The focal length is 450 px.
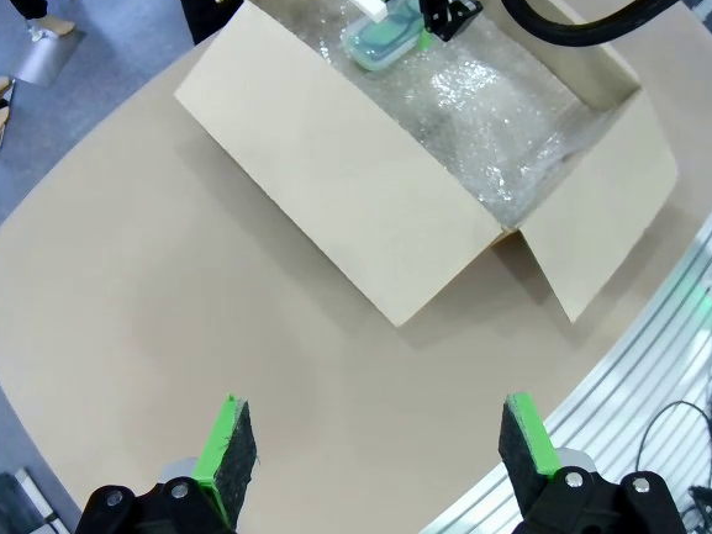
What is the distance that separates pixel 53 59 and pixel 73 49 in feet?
0.34

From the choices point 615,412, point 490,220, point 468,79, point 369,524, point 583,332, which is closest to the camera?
point 490,220

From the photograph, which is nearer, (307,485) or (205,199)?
(307,485)

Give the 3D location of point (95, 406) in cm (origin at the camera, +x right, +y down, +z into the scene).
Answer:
(-28.7, 15.1, 41.8)

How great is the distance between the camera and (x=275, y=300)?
1.455ft

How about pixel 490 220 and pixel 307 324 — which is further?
pixel 307 324

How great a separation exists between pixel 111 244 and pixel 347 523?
0.39m

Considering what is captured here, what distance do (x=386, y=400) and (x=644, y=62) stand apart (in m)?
0.60

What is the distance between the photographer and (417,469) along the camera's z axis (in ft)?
1.38

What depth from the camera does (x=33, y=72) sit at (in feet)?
4.80

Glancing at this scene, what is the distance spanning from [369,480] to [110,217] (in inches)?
15.78

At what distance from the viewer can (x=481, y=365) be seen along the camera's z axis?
44.0 centimetres

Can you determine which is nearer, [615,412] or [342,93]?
[342,93]

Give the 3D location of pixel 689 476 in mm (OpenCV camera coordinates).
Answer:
(582, 359, 561)

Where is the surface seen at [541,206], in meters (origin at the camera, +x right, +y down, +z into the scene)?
(0.156, -0.052, 0.353)

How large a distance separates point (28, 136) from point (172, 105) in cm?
149.2

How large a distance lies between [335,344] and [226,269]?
13.5cm

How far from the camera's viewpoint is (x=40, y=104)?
1441 millimetres

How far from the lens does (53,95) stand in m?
1.45

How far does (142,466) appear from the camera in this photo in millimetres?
409

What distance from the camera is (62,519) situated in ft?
3.86

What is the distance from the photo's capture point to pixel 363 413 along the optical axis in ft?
1.41

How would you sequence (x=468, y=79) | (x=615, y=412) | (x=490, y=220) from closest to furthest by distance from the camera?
(x=490, y=220) → (x=468, y=79) → (x=615, y=412)
